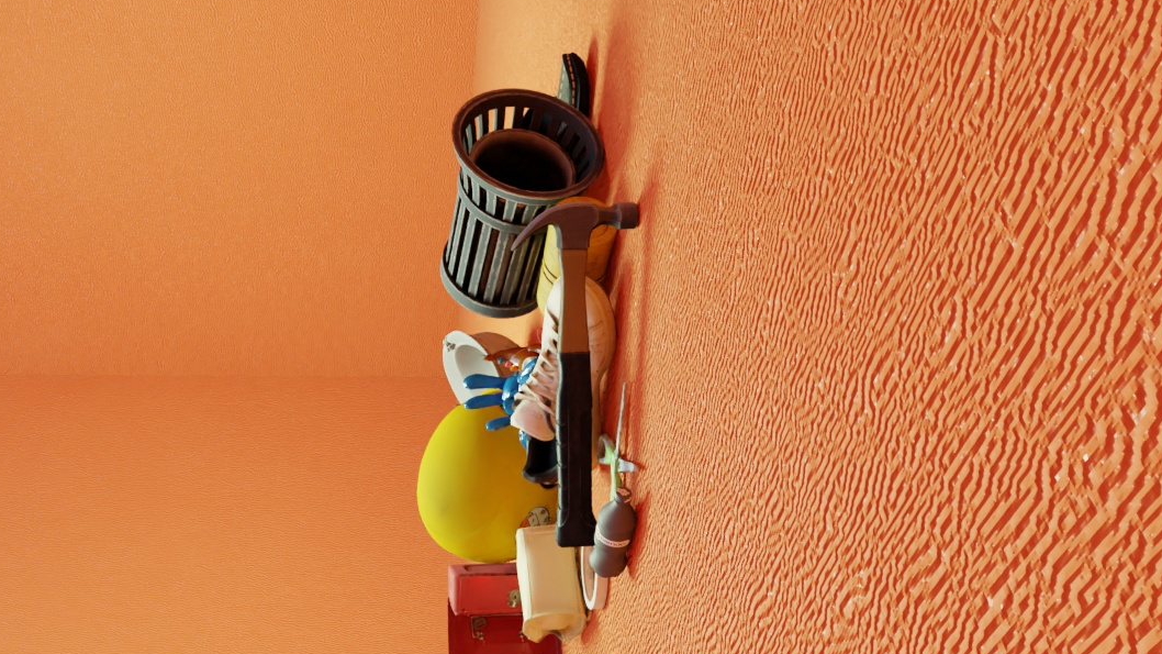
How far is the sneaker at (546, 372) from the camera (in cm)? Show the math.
Edges: (588, 277), (547, 441)
Actual size across the view ≈ 17.5 cm
Apparent size = √((588 − 547)² + (441 − 277)²) = 169 px
Focal length ≈ 1010 px
Distance from the camera = focal length × actual size ÷ apparent size = 1010 × 17.5 ÷ 169 = 104.6 cm
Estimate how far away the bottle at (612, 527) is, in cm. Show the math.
Edges: (623, 488), (605, 578)
Actual size across the view ≈ 8.6 cm
Apparent size = √((623 − 605)² + (578 − 488)²) = 92 px
Distance from the camera = focal length × actual size ÷ apparent size = 1010 × 8.6 ÷ 92 = 94.4 cm
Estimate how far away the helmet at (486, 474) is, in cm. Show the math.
Edges: (486, 408), (486, 562)
Actual size across the view ≈ 20.2 cm
Apparent size = 562 − 408 = 154 px
Distance from the camera = focal length × actual size ÷ apparent size = 1010 × 20.2 ÷ 154 = 132.5 cm
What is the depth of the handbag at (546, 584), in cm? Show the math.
Edges: (549, 524), (561, 640)
Actual size across the view ≈ 13.9 cm
Apparent size = √((561 − 549)² + (640 − 524)²) = 117 px
Distance from the camera = focal length × actual size ÷ apparent size = 1010 × 13.9 ÷ 117 = 120.0 cm
